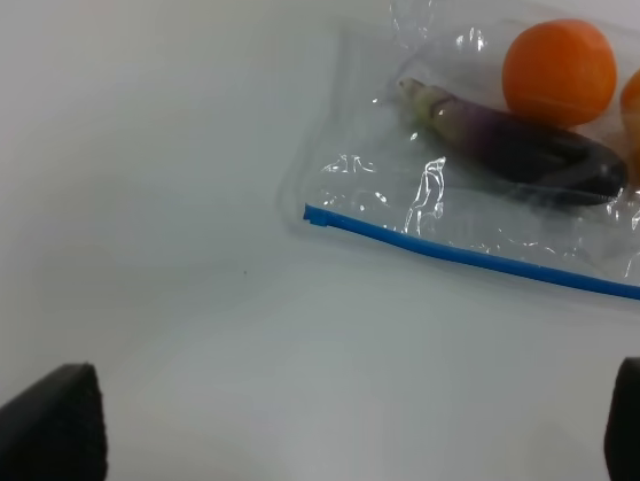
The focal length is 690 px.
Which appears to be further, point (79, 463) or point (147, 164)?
point (147, 164)

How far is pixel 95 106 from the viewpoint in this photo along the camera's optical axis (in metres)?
0.483

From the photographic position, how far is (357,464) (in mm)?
376

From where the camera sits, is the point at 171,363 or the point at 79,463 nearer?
the point at 79,463

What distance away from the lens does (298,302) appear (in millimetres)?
421

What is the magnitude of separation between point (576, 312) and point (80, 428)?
0.365 meters

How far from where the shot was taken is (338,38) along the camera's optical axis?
0.527 meters

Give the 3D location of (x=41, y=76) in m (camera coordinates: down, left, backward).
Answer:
(-0.114, 0.193, -0.494)

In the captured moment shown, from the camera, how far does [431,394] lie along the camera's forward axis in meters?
0.396

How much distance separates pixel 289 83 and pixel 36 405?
418 mm

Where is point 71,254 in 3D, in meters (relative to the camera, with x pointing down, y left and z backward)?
(0.008, 0.151, -0.432)

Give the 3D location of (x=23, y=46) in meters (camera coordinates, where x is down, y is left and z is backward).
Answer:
(-0.138, 0.211, -0.507)

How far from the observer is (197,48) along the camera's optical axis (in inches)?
20.18

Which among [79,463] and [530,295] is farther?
[530,295]

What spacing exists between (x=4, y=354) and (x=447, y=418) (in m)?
0.253

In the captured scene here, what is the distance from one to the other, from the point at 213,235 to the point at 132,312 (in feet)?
0.222

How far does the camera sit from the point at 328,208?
451mm

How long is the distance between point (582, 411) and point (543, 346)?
4.2cm

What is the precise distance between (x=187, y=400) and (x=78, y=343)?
72 mm

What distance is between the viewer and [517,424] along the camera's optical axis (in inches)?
15.30

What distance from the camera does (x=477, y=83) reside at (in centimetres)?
50.5
